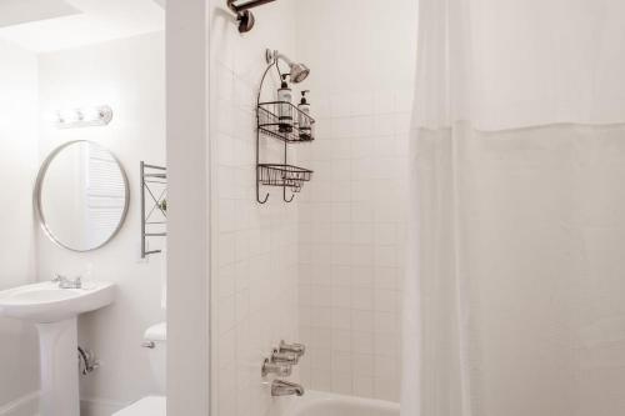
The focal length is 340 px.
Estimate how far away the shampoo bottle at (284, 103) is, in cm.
133.9
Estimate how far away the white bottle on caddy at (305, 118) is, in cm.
155.3
